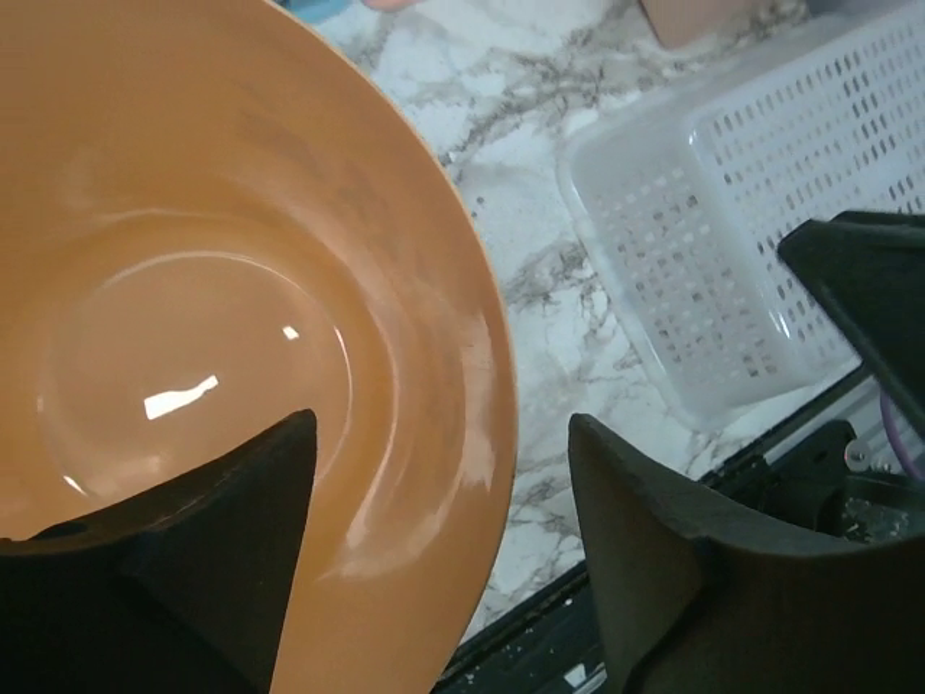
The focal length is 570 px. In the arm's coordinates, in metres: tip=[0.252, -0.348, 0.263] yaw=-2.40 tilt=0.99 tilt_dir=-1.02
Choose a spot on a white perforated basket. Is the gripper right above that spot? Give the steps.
White perforated basket: at (685, 191)
Spot straight below the gripper: (354, 412)
Offset right in the image ≈ 0.200 m
Offset up in the image ≈ 0.142 m
Image right, in the arm's axes = (cos(yaw), sin(yaw)) = (cos(-2.40), sin(-2.40)) = (-0.737, -0.675)
Image up, in the arm's axes = (-sin(yaw), cos(yaw)) = (0.675, -0.737)
Move = offset right × image right + offset up × image up = 0.200 × (-0.737, -0.675) + 0.142 × (0.675, -0.737) = (-0.052, -0.240) m
Goal = tip + move = (0.252, -0.348) + (-0.052, -0.240) = (0.200, -0.588) m
Distance to move = √((-0.052)² + (-0.240)²) = 0.246 m
Lined up (within 0.02 m)? 0.246 ≥ 0.02, so no
